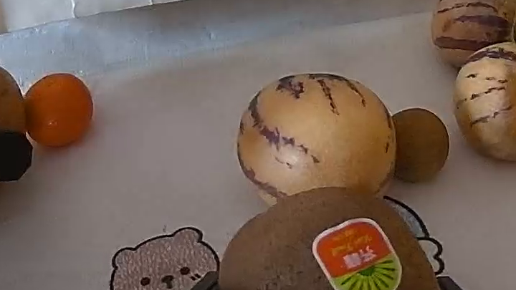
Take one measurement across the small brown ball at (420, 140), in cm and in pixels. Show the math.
Actual size ≈ 2.8 cm
Edge pixels: (420, 108), (422, 181)
Size in pixels = √((422 − 420)² + (181 − 108)²) = 73 px
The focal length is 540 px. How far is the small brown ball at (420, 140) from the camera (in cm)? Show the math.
Depth = focal length × actual size ÷ size in pixels = 540 × 2.8 ÷ 73 = 20.7 cm
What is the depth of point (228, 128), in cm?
22.4
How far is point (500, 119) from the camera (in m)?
0.19
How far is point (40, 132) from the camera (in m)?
0.20
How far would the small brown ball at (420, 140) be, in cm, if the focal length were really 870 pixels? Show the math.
Depth = focal length × actual size ÷ size in pixels = 870 × 2.8 ÷ 73 = 33.4 cm
